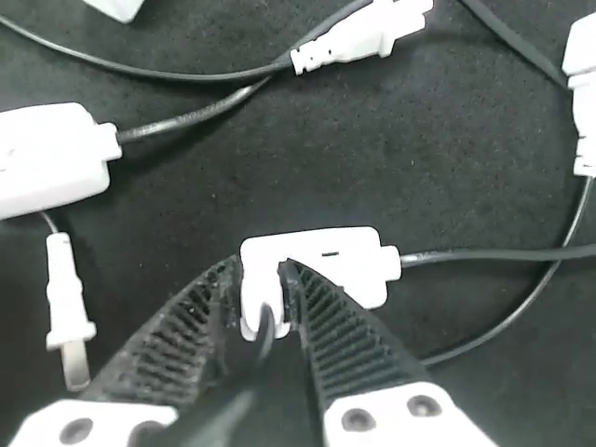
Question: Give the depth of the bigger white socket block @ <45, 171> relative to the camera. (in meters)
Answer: 0.137

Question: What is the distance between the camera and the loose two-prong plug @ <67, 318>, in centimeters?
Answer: 13.7

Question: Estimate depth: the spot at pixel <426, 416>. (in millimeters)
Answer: 77

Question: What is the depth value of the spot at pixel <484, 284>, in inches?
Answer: 6.5

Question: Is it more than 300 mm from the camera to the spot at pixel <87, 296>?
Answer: no

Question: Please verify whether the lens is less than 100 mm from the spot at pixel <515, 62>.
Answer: no

